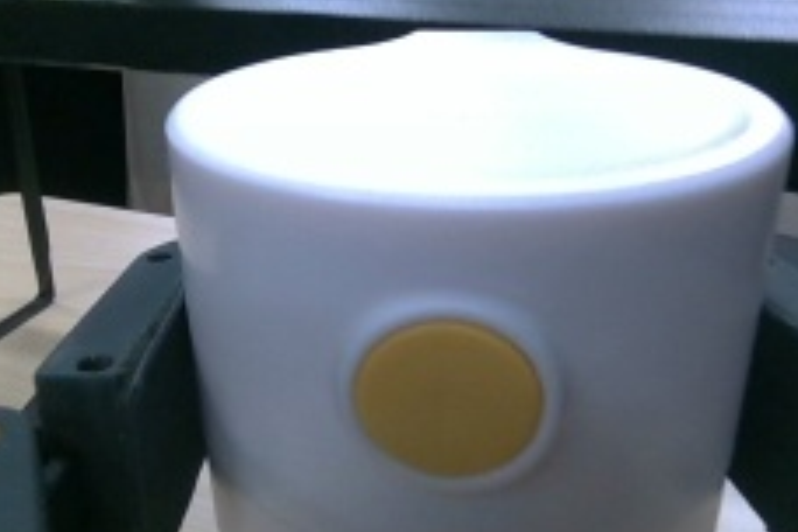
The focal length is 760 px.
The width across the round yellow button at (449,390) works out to 15 millimetres.
